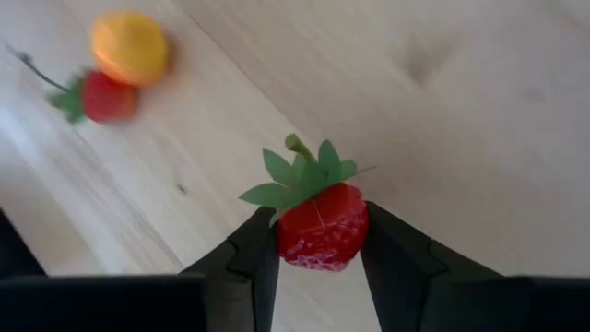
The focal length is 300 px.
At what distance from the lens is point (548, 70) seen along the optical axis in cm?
10.1

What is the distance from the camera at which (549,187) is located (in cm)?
10.4

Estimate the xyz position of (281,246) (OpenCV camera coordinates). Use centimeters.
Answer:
(-0.4, 2.5, 9.1)

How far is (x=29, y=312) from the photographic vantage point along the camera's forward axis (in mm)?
34

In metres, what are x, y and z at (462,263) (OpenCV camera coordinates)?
(0.036, 0.021, 0.064)

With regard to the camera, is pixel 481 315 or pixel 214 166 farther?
pixel 214 166

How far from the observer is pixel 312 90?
0.128 m

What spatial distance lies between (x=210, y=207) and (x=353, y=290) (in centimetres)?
7.7

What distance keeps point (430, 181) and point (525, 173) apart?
31 mm

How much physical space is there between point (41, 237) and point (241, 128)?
16.1 cm

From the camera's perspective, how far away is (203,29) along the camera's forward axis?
142mm

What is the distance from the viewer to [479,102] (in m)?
0.109

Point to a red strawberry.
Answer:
(322, 224)

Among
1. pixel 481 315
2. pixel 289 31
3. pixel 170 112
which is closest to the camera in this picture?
pixel 481 315

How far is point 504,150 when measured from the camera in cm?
10.8

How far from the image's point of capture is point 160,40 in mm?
137

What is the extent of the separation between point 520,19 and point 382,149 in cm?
6.4
